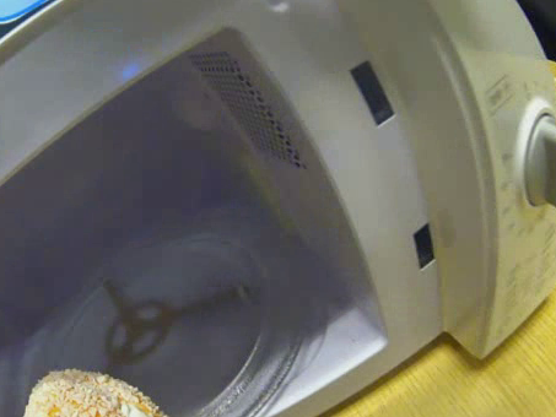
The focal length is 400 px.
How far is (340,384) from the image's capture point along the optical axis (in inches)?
7.83

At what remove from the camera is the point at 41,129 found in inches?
3.22

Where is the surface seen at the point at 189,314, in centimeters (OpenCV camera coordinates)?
(-6.5, 9.0, 27.9)

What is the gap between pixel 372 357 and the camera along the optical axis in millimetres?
197

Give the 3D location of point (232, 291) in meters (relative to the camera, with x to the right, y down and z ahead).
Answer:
(-0.033, 0.069, 0.283)

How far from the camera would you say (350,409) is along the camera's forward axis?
20.0 cm

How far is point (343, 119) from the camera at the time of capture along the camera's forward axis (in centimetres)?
12.4

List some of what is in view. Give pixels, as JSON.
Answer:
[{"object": "control knob", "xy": [551, 161]}, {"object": "glass turntable", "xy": [178, 326]}]

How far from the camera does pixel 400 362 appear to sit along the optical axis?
0.210 metres

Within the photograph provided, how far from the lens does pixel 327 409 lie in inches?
8.00

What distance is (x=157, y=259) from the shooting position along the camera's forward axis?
30.9 cm

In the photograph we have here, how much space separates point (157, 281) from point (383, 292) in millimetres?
196
